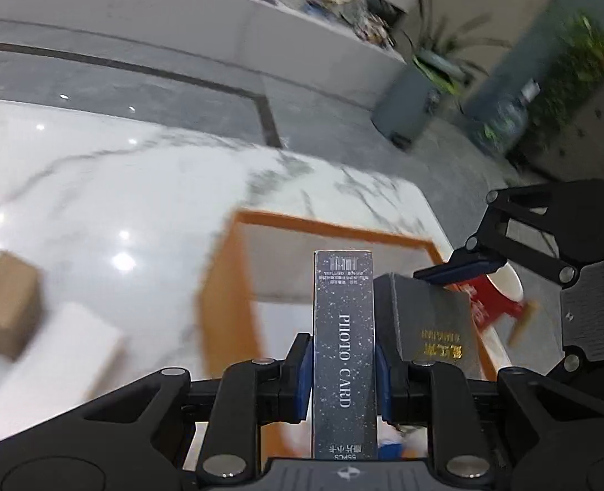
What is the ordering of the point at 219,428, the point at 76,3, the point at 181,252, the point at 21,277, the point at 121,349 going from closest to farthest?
the point at 219,428, the point at 21,277, the point at 121,349, the point at 181,252, the point at 76,3

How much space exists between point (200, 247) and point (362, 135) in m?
1.379

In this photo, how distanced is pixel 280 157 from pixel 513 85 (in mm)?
2227

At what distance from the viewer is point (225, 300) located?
296mm

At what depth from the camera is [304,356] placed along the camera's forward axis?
122 mm

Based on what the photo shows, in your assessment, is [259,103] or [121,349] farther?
[259,103]

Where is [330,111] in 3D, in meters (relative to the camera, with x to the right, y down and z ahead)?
(0.110, -0.558, 1.666)

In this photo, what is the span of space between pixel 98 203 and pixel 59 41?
4.033ft

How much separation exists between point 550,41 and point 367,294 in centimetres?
258.3

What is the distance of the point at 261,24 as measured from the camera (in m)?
1.434

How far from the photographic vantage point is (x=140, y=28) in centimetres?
131.6

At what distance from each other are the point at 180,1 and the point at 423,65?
3.321ft

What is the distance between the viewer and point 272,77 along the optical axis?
1638 mm

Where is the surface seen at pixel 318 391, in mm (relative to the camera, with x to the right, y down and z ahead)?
(5, 48, 130)

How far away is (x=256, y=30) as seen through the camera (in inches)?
57.07

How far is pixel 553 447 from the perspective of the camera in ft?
0.180

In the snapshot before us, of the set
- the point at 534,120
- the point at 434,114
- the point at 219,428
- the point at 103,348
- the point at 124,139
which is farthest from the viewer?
the point at 534,120

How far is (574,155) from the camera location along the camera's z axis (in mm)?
2363

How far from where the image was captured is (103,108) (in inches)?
41.92

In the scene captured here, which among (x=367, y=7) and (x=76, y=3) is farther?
(x=367, y=7)

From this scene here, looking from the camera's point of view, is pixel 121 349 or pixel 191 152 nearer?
pixel 121 349

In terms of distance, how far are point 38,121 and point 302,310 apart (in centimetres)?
37.2

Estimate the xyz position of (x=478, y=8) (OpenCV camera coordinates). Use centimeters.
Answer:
(87.4, -122.7, 173.9)
